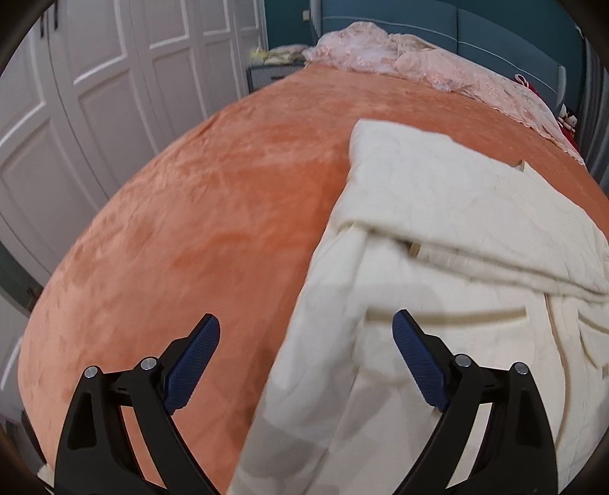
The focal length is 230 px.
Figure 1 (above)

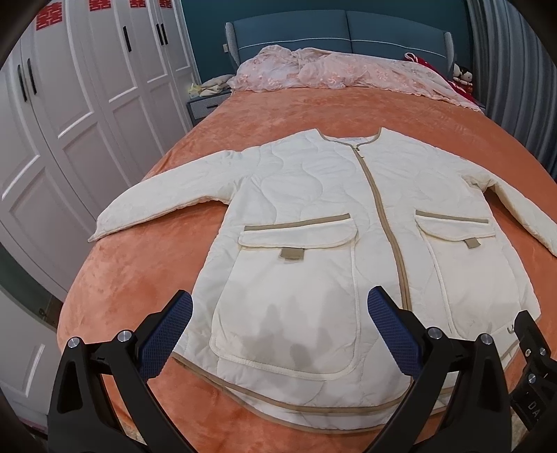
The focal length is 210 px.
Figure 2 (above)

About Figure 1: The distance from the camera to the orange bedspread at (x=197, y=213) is 231 millimeters.
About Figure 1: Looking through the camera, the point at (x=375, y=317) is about 137 millimeters away.
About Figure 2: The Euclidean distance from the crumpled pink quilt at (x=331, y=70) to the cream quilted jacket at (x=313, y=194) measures 1115 millimeters.
